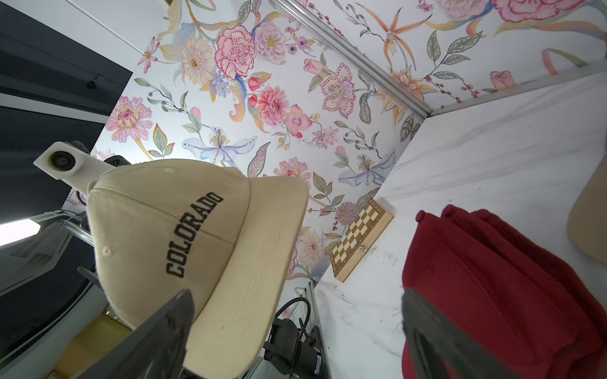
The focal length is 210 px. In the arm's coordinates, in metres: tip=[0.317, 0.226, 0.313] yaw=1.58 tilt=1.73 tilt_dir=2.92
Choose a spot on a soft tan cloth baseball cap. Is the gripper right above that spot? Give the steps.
Soft tan cloth baseball cap: pixel (194, 226)
Where the gripper would land: below the image
Gap right in the image ≈ -0.057 m
Gap up in the image ≈ 0.095 m
Image right, in the arm's axes = (cos(yaw), sin(yaw)) = (cos(1.58), sin(1.58)) = (-0.009, 1.000)
Image up, in the arm's axes = (-sin(yaw), cos(yaw)) = (-1.000, -0.009)
Move = gap right · image right + gap up · image up = -0.057 · (-0.009, 1.000) + 0.095 · (-1.000, -0.009) = (-0.094, -0.058) m
Goal = tip + move = (0.317, 0.226) + (-0.094, -0.058) = (0.223, 0.168) m
Distance to move = √((-0.094)² + (-0.058)²) = 0.110 m
Lined up (within 0.02 m)? 0.110 ≥ 0.02, so no
